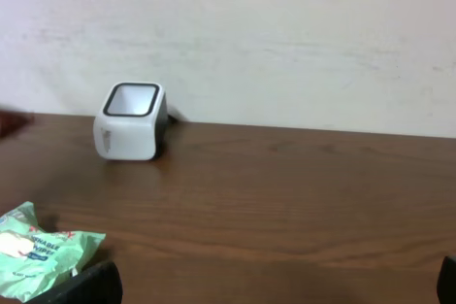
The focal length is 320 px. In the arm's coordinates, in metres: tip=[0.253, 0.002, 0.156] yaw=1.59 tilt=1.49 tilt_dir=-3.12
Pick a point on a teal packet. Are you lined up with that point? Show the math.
Teal packet: pixel (23, 258)
Going straight down, the gripper lands: below the image
Offset right in the image ≈ -0.204 m
Offset up in the image ≈ 0.122 m
Image right, in the arm's axes = (cos(yaw), sin(yaw)) = (cos(1.59), sin(1.59)) = (-0.019, 1.000)
Image up, in the arm's axes = (-sin(yaw), cos(yaw)) = (-1.000, -0.019)
Move = offset right · image right + offset up · image up = -0.204 · (-0.019, 1.000) + 0.122 · (-1.000, -0.019) = (-0.118, -0.206) m
Target = tip + move = (0.253, 0.002) + (-0.118, -0.206) = (0.135, -0.204) m
Length of the move = √((-0.118)² + (-0.206)²) = 0.237 m
Lined up (within 0.02 m)? 0.237 ≥ 0.02, so no
